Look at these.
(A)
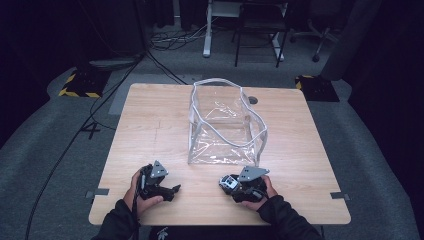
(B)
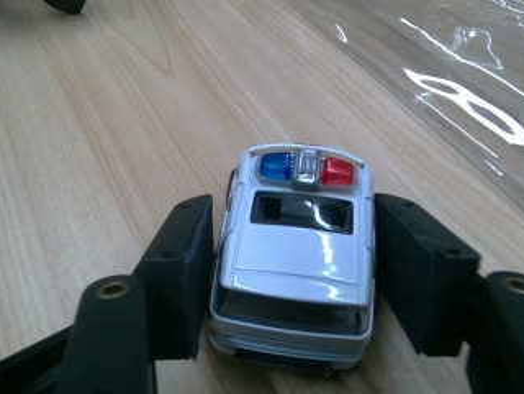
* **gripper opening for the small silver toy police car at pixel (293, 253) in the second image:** 0.03 metres
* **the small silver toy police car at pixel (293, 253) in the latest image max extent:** 0.05 metres
